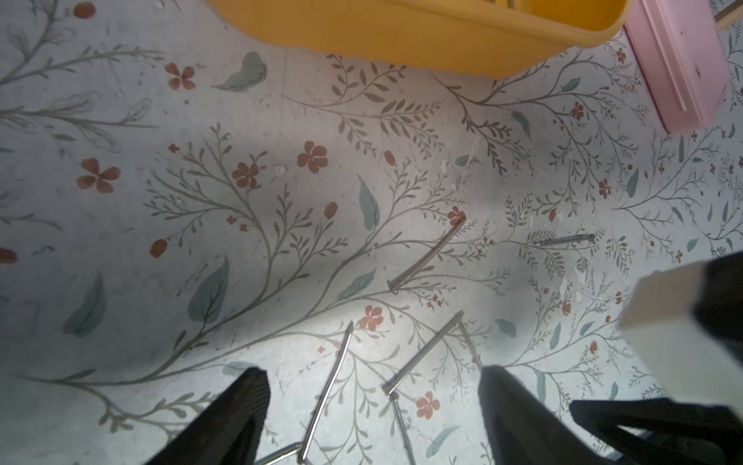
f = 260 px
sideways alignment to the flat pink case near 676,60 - right 29 cm
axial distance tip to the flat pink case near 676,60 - 23 cm
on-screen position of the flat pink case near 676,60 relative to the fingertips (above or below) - above
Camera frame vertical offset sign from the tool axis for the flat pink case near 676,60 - up
